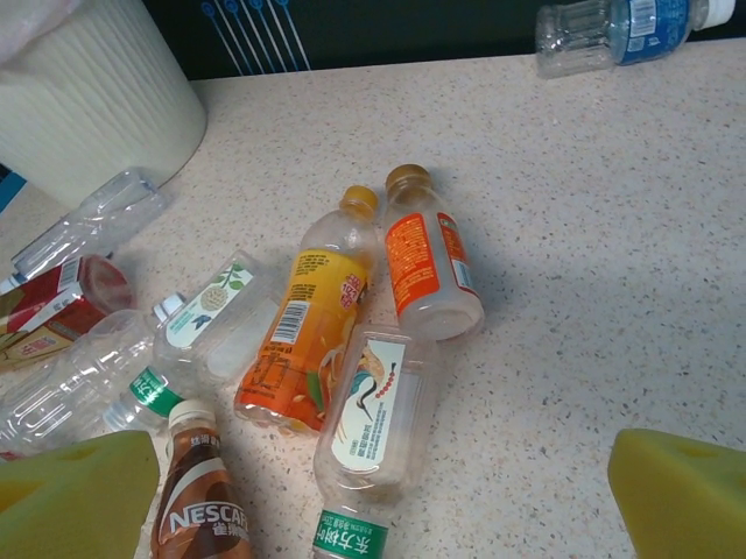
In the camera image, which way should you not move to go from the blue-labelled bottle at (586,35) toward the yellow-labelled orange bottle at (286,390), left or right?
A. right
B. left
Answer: A
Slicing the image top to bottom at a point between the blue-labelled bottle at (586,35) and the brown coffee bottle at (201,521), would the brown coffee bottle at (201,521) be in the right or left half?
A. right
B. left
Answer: B
